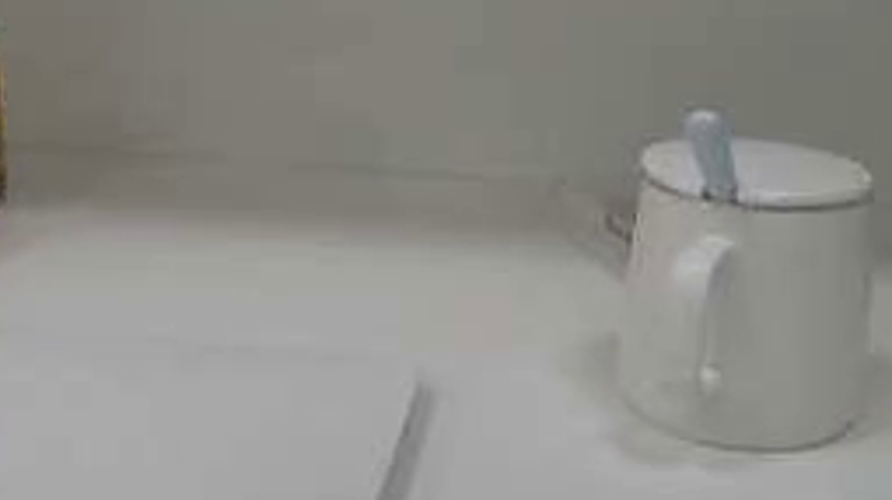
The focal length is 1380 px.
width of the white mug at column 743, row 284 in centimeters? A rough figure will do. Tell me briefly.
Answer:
About 8 centimeters.
